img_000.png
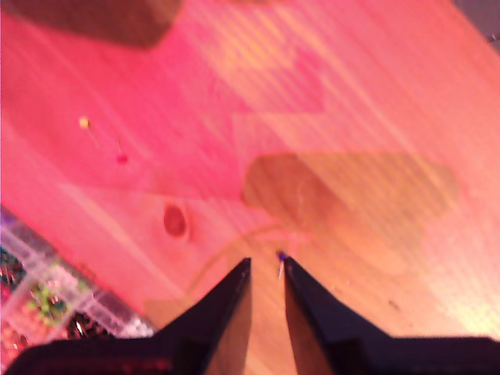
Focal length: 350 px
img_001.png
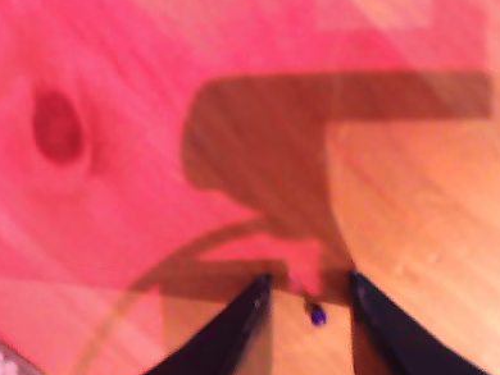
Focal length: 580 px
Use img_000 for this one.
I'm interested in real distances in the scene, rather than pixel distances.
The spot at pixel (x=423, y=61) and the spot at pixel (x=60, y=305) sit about 8 inches from each other.
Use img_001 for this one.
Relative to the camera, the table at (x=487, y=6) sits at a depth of 4 inches.
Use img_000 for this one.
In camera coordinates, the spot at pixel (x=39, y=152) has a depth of 7 inches.
